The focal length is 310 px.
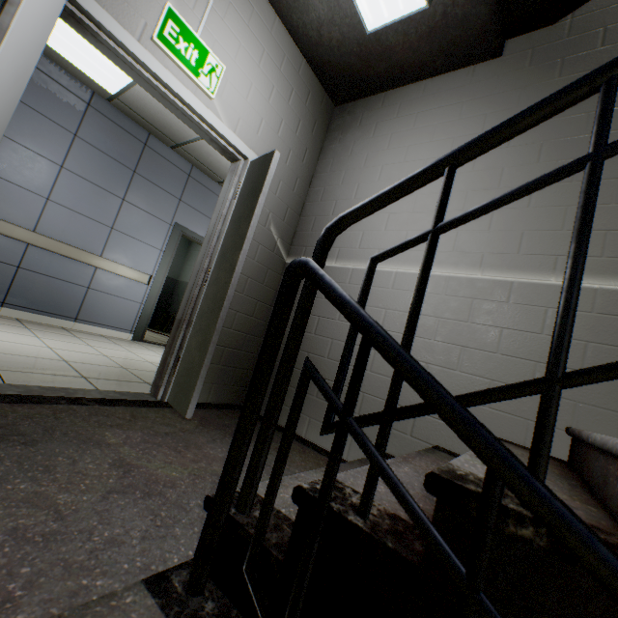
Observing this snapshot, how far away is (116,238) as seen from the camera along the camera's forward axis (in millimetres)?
4844

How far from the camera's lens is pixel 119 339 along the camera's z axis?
490cm

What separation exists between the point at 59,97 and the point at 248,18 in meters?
3.29

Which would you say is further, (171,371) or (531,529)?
(171,371)

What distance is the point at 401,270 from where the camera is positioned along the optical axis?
2.45m

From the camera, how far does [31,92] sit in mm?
3871

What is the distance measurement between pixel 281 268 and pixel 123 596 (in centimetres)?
267

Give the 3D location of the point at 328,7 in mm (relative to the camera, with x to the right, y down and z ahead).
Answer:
(159, -2420, 2479)

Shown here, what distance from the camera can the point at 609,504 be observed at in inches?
29.1

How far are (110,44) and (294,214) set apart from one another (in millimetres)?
1803

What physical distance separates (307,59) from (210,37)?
1.10 m

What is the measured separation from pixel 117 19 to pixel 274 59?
1321 millimetres

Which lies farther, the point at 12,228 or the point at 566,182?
the point at 12,228

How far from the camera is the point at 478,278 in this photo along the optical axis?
2.11m

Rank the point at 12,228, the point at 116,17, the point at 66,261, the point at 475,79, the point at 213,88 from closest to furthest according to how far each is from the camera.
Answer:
the point at 116,17 → the point at 213,88 → the point at 475,79 → the point at 12,228 → the point at 66,261

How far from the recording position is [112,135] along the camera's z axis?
4.60m

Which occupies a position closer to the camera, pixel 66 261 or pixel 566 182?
pixel 566 182

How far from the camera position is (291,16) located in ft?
8.65

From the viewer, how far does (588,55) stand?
2.10m

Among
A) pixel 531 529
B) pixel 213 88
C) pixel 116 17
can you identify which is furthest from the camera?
pixel 213 88

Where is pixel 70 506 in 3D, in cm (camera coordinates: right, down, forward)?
(-76, 63, 99)

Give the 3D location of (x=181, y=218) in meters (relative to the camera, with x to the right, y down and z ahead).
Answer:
(-2.32, -1.64, 5.60)

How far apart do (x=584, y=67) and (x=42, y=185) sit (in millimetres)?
5742
